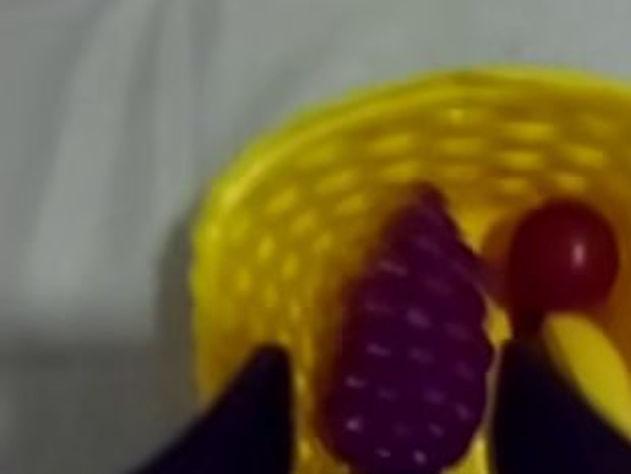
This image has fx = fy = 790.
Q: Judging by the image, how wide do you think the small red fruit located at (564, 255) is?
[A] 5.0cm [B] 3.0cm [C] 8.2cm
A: A
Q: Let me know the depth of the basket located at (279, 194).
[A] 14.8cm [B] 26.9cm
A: B
